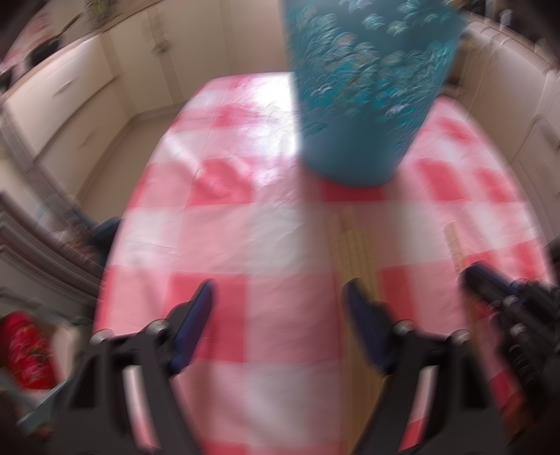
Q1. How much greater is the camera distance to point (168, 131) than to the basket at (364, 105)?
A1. approximately 12 centimeters

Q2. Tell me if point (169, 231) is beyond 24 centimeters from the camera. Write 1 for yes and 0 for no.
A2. 0

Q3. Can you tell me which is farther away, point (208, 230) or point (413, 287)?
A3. point (208, 230)

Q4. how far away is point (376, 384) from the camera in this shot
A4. approximately 9 centimeters

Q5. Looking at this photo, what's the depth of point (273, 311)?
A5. approximately 12 centimeters

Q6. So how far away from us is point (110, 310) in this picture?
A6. approximately 12 centimeters

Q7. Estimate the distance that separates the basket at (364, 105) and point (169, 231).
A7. approximately 16 centimeters

